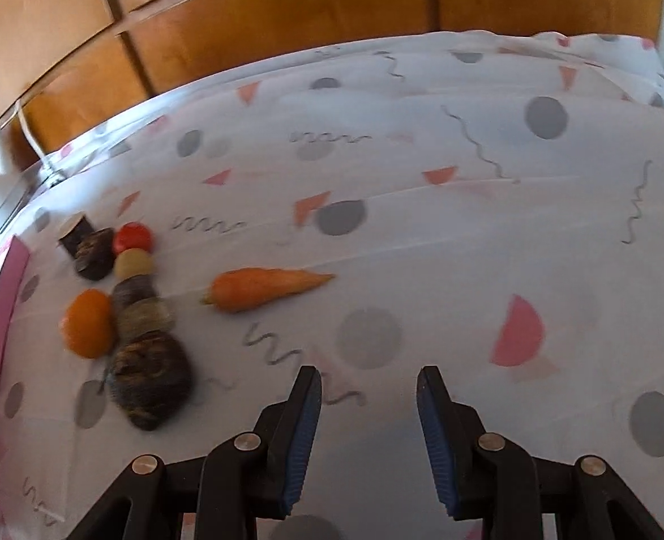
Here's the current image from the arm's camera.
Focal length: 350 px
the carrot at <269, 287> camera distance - 6.6 inches
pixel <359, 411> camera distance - 5.1 inches
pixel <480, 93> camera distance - 8.2 inches
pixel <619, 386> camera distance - 4.1 inches
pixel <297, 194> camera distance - 8.9 inches
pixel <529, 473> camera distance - 2.2 inches
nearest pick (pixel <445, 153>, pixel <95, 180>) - pixel <445, 153>
